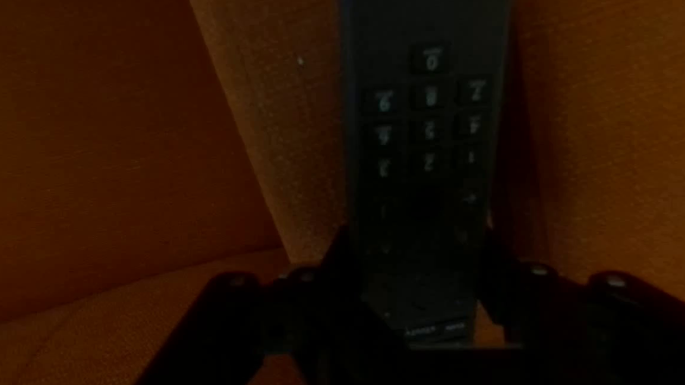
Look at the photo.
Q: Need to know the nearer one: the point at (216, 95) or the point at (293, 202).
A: The point at (293, 202).
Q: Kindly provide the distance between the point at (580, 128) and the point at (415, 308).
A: 3.5 inches.
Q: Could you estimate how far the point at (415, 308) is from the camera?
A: 6.0 inches.
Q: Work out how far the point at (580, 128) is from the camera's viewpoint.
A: 6.4 inches.
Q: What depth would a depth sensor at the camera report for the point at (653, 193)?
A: 6.8 inches.
